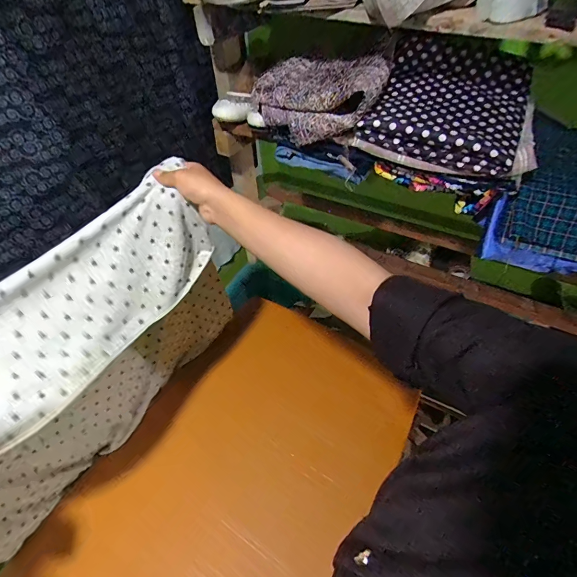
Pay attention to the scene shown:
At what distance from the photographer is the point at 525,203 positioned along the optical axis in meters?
0.530

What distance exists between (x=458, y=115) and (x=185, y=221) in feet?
1.468

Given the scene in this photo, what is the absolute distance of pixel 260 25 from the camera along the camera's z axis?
661 millimetres

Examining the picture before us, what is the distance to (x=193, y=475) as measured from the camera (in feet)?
2.098

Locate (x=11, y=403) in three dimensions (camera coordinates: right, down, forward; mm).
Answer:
(-279, 116, 349)

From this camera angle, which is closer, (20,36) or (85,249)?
(85,249)

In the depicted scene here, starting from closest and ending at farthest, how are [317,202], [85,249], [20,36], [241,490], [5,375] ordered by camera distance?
[5,375] → [85,249] → [20,36] → [241,490] → [317,202]

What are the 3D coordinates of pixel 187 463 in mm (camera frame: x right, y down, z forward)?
(-190, 329, 652)

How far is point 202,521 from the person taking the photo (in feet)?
1.935

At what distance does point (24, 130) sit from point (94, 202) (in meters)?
0.153

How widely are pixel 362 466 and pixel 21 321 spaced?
0.574 meters

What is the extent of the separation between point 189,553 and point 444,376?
20.69 inches

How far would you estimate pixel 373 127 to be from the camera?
1.727 feet

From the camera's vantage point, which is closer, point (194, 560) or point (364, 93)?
point (364, 93)

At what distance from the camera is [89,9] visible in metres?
0.534

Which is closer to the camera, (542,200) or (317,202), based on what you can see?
(542,200)

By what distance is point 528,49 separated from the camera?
1.611ft

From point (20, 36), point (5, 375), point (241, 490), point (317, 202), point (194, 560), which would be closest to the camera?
point (5, 375)

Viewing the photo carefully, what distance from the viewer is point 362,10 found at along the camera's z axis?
1.619ft

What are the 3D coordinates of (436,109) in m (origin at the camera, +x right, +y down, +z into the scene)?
(0.235, -0.284, 0.550)

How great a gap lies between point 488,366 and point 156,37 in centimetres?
75.7

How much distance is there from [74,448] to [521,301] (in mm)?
906

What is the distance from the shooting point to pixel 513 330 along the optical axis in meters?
0.272
